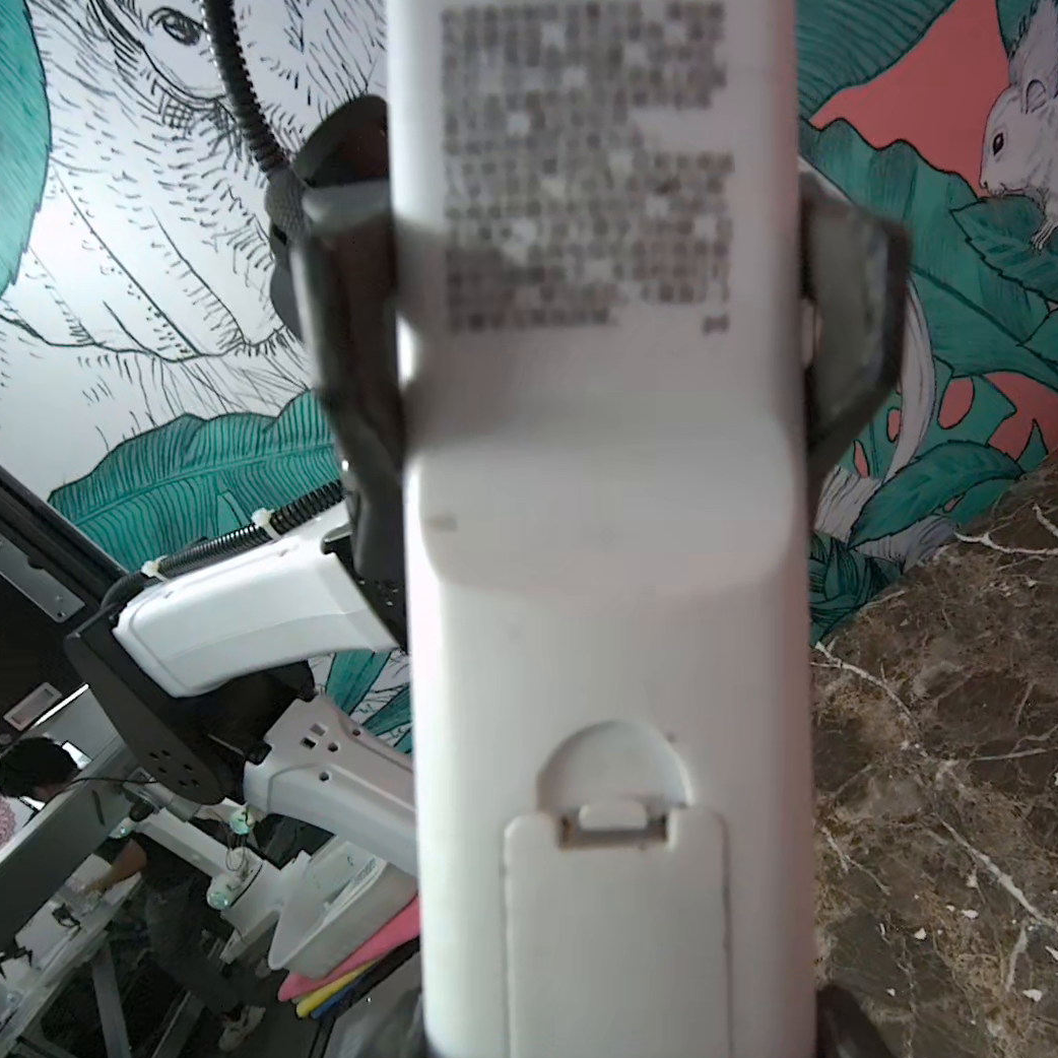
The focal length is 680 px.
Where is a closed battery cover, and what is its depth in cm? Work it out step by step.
Pixel: (614, 950)
Edge pixels: (408, 614), (807, 603)
Size in the image = sqrt((807 - 408)**2 + (614 - 603)**2) = 399 px
Actual size ~ 4.2 cm
Depth = focal length * actual size / size in the image = 680 * 4.2 / 399 = 7.2 cm
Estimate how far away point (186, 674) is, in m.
0.357
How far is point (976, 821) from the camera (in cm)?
43.7
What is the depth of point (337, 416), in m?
0.067
